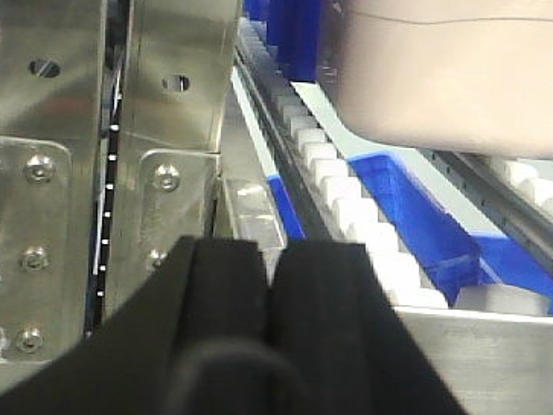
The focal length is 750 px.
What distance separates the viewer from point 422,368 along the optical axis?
0.09 metres

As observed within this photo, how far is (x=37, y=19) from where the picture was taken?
0.31 m

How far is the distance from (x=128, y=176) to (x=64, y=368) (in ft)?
0.87

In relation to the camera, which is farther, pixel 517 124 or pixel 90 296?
pixel 517 124

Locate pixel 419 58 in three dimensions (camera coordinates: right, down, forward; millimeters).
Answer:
(102, -106, 531)

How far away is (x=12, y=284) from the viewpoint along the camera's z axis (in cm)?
35.8

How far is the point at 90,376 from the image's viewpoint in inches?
3.00

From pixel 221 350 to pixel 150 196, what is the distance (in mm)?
272

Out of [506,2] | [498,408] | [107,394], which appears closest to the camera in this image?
[107,394]

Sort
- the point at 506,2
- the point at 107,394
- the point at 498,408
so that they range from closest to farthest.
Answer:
the point at 107,394 → the point at 498,408 → the point at 506,2

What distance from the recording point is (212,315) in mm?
93

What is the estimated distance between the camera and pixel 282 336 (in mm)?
89

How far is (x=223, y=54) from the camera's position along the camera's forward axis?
0.35 m

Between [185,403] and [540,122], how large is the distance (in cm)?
53.8

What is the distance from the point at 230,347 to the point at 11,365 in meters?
0.30

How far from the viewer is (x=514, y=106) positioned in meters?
0.56

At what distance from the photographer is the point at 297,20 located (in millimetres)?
794

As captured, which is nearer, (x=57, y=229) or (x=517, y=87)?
(x=57, y=229)

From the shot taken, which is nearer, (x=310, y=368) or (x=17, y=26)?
(x=310, y=368)

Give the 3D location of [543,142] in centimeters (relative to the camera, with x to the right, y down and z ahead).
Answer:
(20.3, -5.0, 58.0)

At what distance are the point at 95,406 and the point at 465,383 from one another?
0.23 meters

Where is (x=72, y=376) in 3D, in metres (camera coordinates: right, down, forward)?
(-0.020, 0.016, 0.075)

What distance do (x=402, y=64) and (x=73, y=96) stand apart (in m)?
0.28
